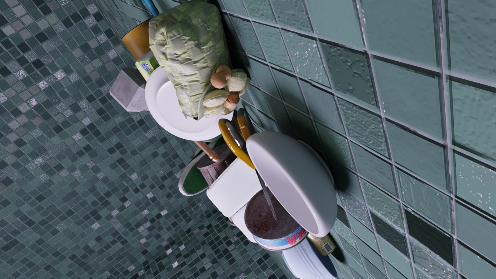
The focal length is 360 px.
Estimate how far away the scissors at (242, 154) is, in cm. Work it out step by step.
Edge pixels: (230, 120), (275, 220)
Real size across the view ≈ 19.6 cm
Size in pixels = √((275 - 230)² + (220 - 120)²) = 110 px
Depth = focal length · real size / size in pixels = 360 · 19.6 / 110 = 64.1 cm
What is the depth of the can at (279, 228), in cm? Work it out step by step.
Edge pixels: (250, 199), (293, 246)
Real size across the view ≈ 12.7 cm
Size in pixels = √((293 - 250)² + (246 - 199)²) = 64 px
Depth = focal length · real size / size in pixels = 360 · 12.7 / 64 = 71.4 cm
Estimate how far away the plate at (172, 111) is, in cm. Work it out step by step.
Edge pixels: (145, 86), (219, 135)
Real size across the view ≈ 18.3 cm
Size in pixels = √((219 - 145)² + (135 - 86)²) = 89 px
Depth = focal length · real size / size in pixels = 360 · 18.3 / 89 = 74.0 cm
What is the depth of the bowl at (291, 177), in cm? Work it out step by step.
Edge pixels: (251, 135), (329, 232)
Real size across the view ≈ 18.3 cm
Size in pixels = √((329 - 251)² + (232 - 135)²) = 124 px
Depth = focal length · real size / size in pixels = 360 · 18.3 / 124 = 53.1 cm
